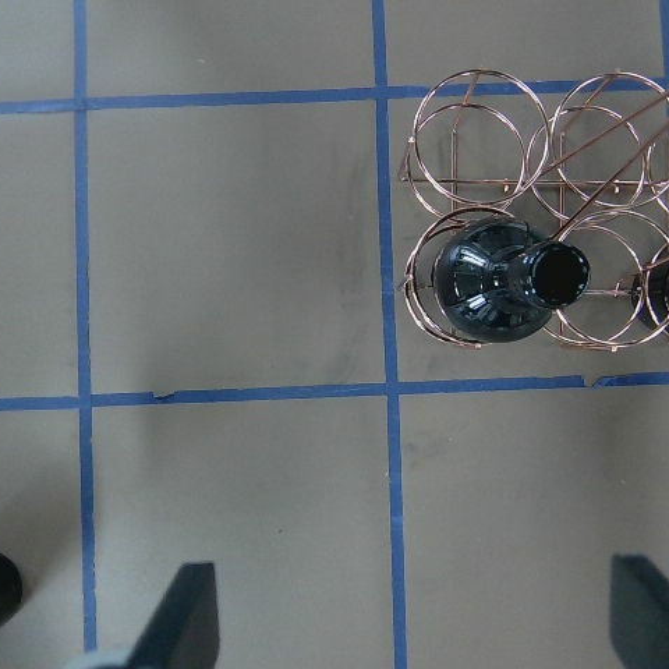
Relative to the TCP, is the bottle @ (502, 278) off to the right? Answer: yes
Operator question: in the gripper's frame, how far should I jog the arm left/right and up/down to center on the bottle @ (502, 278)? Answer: Right 57 mm / up 67 mm.
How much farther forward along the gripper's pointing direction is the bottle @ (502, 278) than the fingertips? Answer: About 169 mm.
